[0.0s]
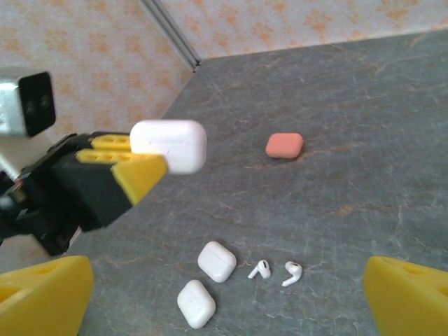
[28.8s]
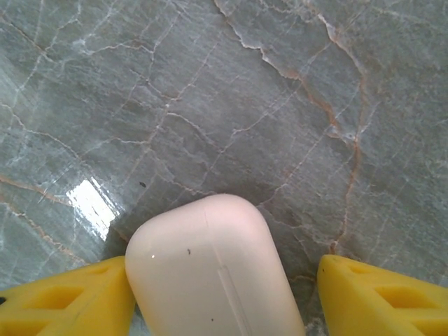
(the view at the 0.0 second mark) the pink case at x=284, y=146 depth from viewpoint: 44.2 centimeters
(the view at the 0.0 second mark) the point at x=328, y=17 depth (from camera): 54.1 centimeters
